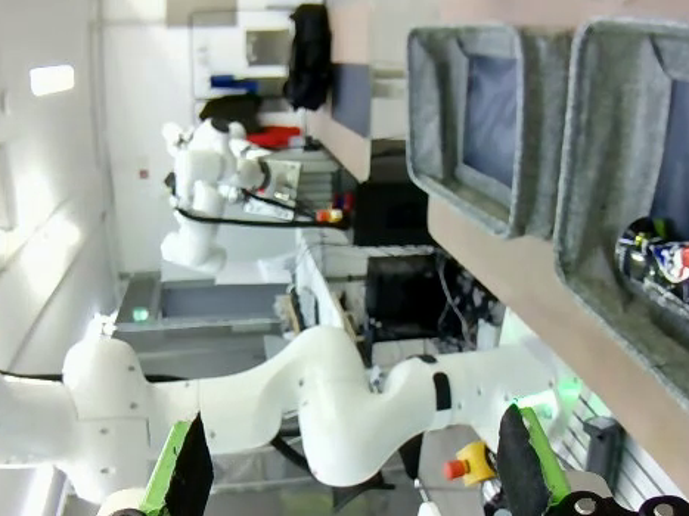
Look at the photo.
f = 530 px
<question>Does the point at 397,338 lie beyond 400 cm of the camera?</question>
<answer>No.</answer>
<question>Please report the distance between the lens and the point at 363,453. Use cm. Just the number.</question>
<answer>69.5</answer>
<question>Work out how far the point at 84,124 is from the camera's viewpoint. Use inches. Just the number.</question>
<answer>181.1</answer>
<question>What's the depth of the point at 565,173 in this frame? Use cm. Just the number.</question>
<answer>41.1</answer>
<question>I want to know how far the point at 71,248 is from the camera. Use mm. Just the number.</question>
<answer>3972</answer>
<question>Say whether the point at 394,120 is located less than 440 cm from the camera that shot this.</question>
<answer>Yes.</answer>
